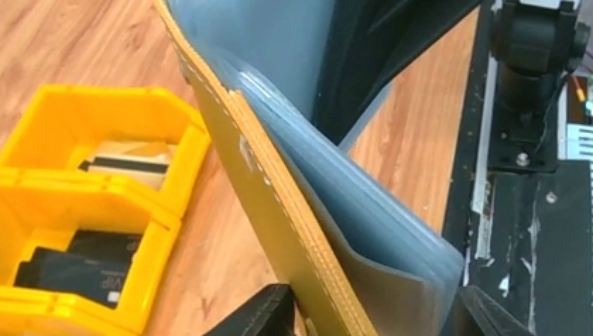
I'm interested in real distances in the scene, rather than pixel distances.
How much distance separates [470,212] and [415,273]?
0.504 metres

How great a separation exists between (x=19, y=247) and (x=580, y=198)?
555 millimetres

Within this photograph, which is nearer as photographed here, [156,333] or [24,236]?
[156,333]

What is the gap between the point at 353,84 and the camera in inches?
7.02

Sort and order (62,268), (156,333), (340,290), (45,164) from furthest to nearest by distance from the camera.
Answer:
1. (45,164)
2. (62,268)
3. (156,333)
4. (340,290)

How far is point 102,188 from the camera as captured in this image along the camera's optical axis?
57.5 cm

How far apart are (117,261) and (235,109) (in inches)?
20.85

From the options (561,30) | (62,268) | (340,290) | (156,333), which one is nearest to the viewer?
(340,290)

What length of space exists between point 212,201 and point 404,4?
49.2cm

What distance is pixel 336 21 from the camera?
0.542 feet

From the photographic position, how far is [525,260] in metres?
0.540

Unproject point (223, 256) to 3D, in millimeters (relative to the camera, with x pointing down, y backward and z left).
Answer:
(87, -602, 69)

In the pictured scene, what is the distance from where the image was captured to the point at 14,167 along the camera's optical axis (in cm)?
62.7

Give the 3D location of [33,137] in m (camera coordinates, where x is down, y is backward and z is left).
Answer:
(-0.029, -0.657, 0.264)

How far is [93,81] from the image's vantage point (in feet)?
2.598

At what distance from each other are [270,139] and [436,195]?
1.704 ft

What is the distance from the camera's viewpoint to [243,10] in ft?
0.419

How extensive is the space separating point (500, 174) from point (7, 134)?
564mm

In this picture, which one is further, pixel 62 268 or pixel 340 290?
pixel 62 268

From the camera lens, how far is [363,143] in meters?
0.660

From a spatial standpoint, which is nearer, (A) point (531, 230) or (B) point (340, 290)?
(B) point (340, 290)

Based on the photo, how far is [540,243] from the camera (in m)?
0.548

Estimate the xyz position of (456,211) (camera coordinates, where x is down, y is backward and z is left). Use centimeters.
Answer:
(4.3, -59.0, -16.0)
